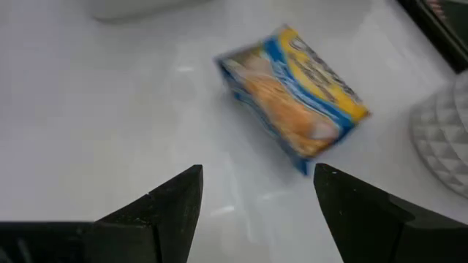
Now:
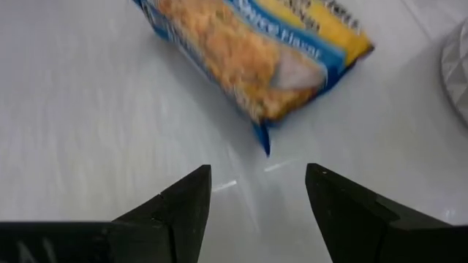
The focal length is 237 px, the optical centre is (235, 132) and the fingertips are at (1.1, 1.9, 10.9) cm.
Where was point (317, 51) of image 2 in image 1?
[335, 116]
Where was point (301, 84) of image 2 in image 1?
[326, 136]
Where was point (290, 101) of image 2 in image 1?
[321, 147]
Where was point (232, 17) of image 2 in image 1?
[285, 92]
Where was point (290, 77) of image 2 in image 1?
[320, 132]
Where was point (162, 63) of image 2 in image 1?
[231, 114]
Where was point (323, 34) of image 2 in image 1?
[339, 106]
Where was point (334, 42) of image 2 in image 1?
[346, 111]
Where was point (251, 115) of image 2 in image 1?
[298, 153]
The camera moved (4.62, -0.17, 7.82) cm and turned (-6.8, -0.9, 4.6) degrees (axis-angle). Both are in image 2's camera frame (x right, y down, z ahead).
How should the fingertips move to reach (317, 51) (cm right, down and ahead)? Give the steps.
In image 1: (335, 116)
Lens distortion: small
Corrected for the turn = (335, 116) rotated by (6.8, 0.9, -4.6) degrees = (338, 79)
Shift in y = 79 − 51 = 28 px
Pixels from centre = 79 − 132 = -53 px
Depth = (focal length × move down − pixels from centre × move ahead) ÷ shift = (237 × (-0.17) − (-53) × 7.82) ÷ 28 = (-40.29 − (-414.46)) ÷ 28 = 374.17 ÷ 28 = 13.4 cm
Right of the camera = (x − centre x) × depth ÷ focal length = (317 − 235) × 13.4 ÷ 237 = 4.6 cm
Down from the camera = (y − centre y) × depth ÷ focal length = (51 − 132) × 13.4 ÷ 237 = -4.6 cm
From the fingertips = (right, down, depth) − fingertips = (4.6, -4.6, 13.4) − (1.1, 1.9, 10.9) = (3.5, -6.5, 2.5) cm
If I closed now, would that point be between the fingertips? no
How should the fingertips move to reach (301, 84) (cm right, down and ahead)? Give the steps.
In image 1: (326, 136)
Lens distortion: small
Corrected for the turn = (326, 136) rotated by (6.8, 0.9, -4.6) degrees = (330, 100)
Shift in x = 330 − 301 = 29 px
Pixels from centre = 330 − 235 = 95 px
Depth = (focal length × move right − pixels from centre × move ahead) ÷ shift = (237 × 4.62 − 95 × 7.82) ÷ 29 = (1094.94 − 742.9) ÷ 29 = 352.04 ÷ 29 = 12.1 cm
Right of the camera = (x − centre x) × depth ÷ focal length = (301 − 235) × 12.1 ÷ 237 = 3.4 cm
Down from the camera = (y − centre y) × depth ÷ focal length = (84 − 132) × 12.1 ÷ 237 = -2.5 cm
From the fingertips = (right, down, depth) − fingertips = (3.4, -2.5, 12.1) − (1.1, 1.9, 10.9) = (2.3, -4.4, 1.2) cm
If I closed now, would that point be between the fingertips? no
